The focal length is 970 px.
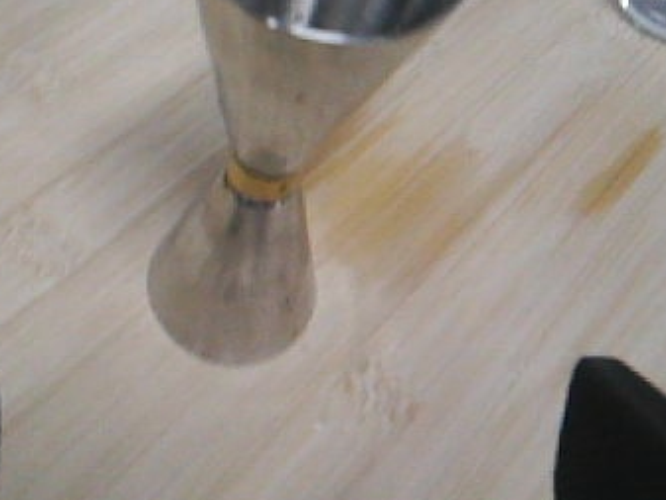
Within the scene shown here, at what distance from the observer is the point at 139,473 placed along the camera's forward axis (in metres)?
0.213

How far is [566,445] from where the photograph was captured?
118 millimetres

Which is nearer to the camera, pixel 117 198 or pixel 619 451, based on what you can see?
pixel 619 451

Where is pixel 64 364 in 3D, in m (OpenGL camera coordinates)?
(-0.060, -0.025, -0.220)

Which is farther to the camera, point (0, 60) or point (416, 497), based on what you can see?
point (0, 60)

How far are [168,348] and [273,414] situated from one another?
0.093ft

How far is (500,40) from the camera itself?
0.305 meters

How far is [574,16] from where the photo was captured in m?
0.318

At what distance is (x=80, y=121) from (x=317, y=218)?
6.8 centimetres

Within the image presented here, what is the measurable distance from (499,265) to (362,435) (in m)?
0.062

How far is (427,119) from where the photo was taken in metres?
0.281

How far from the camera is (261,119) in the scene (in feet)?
0.544

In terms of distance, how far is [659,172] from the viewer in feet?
0.954

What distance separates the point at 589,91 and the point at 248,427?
0.504ft

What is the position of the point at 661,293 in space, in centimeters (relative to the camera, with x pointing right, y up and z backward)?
(8.7, -1.1, -26.8)

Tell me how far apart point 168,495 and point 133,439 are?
14mm

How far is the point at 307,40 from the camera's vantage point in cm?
13.9

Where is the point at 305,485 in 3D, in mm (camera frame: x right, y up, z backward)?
(-6, -51, -220)

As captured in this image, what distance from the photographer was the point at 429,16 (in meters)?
0.150

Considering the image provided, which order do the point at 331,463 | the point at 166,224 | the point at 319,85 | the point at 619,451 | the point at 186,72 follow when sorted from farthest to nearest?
the point at 186,72 → the point at 166,224 → the point at 331,463 → the point at 319,85 → the point at 619,451

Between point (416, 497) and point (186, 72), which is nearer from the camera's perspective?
point (416, 497)

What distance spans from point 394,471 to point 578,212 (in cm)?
9.5

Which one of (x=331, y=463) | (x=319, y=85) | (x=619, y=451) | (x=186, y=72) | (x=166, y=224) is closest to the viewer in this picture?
(x=619, y=451)
